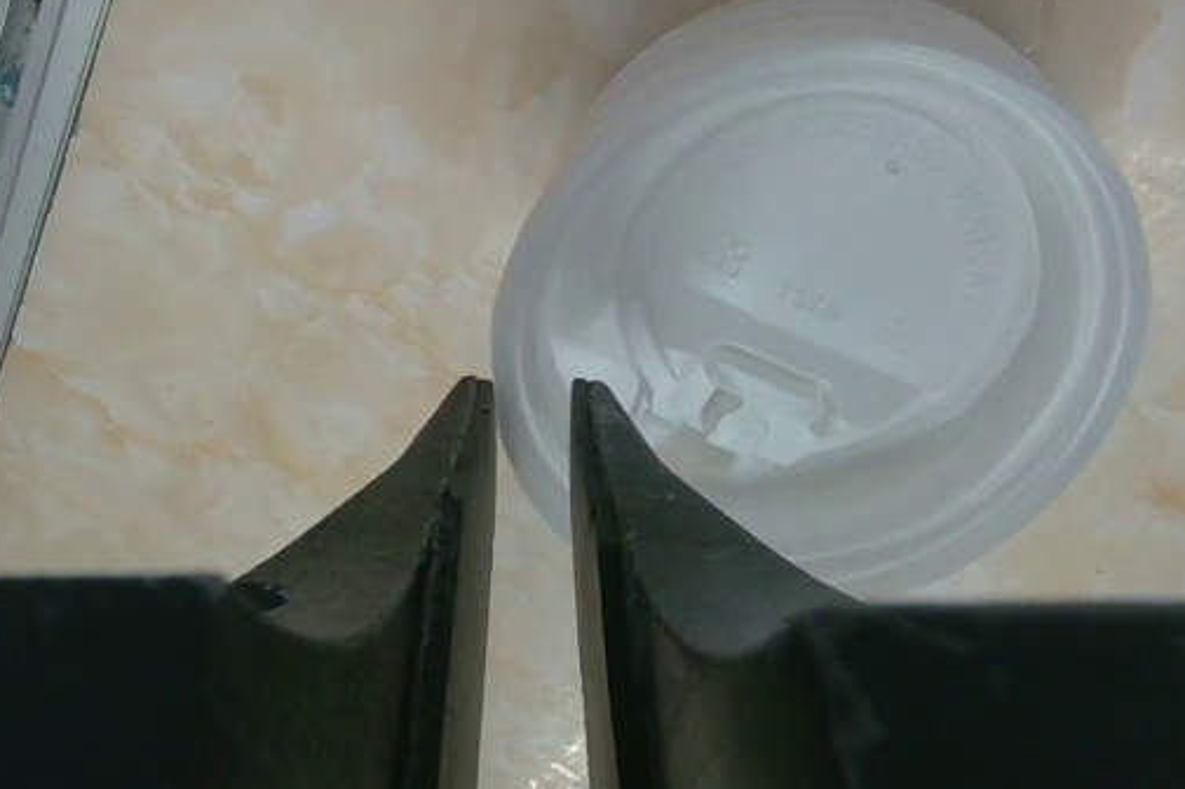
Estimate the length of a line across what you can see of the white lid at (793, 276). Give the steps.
True span ~ 9.1 cm
Edges: (530, 222), (1139, 347)
Apparent span = sqrt((1139 - 530)**2 + (347 - 222)**2) = 622 px
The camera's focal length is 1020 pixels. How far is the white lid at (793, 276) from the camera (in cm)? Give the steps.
Distance from the camera = focal length * true span / apparent span = 1020 * 9.1 / 622 = 14.9 cm
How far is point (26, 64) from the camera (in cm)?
25.8
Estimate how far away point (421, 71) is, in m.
0.200
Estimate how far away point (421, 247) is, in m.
0.218
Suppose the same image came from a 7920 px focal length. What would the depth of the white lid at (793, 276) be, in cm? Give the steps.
Distance from the camera = focal length * true span / apparent span = 7920 * 9.1 / 622 = 115.9 cm
